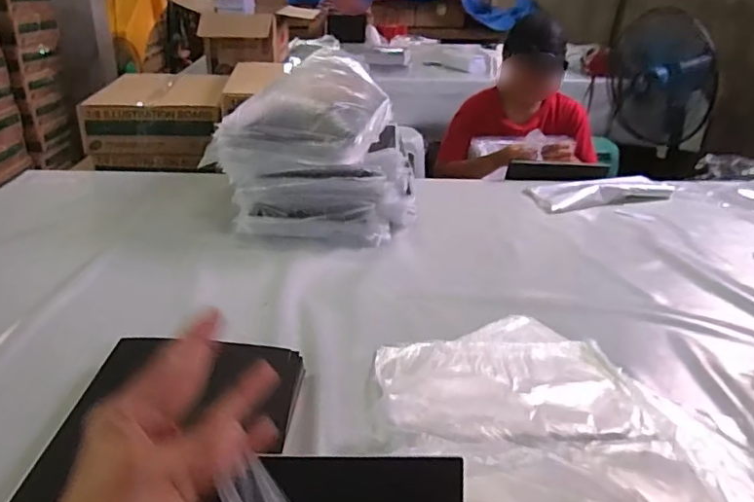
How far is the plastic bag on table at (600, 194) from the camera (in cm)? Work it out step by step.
Edges: (535, 203), (675, 187)
Real span ≈ 34.9 cm
Apparent span = √((675 − 535)² + (203 − 187)²) = 141 px
Focal length ≈ 550 px
Depth = focal length × real span ÷ apparent span = 550 × 34.9 ÷ 141 = 136.1 cm
